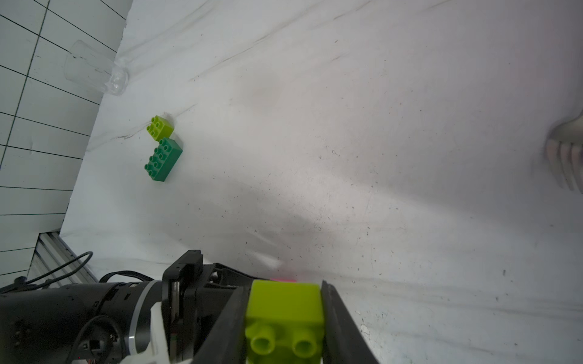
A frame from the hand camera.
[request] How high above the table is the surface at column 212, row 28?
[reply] 0.0 centimeters
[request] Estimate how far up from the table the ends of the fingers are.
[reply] 14.7 centimeters
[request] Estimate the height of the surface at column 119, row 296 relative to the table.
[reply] 11.9 centimeters
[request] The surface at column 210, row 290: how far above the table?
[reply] 9.3 centimeters
